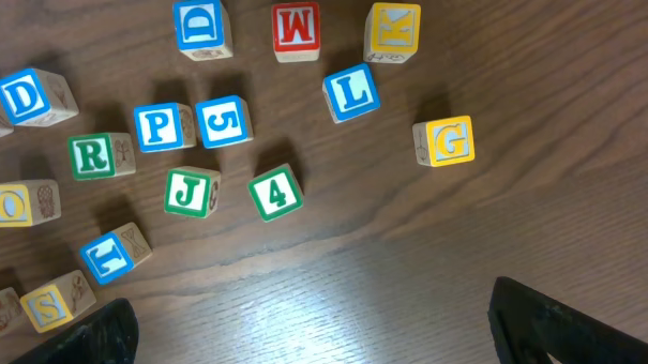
Find the gripper-frame vertical offset from the pointing axis to the wooden block at <445, 139>. (in cm) Return JSON. Use signs: + is down. -> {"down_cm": -0.7}
If the gripper moves 35cm in the direction it points, is it still short of the green-faced cube at <102, 151>, or not? Return JSON. -> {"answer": false}
Going 7cm along the direction the fingers point: short of the wooden block at <445, 139> still? Return JSON. -> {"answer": true}
Is the gripper currently to the right of the wooden block at <445, 139>, so that it must move left? Return JSON. -> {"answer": false}
How far should the hand move laterally to line up with the green-faced cube at <102, 151>? (in cm) Return JSON. Positive means left. -> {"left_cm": 13.6}
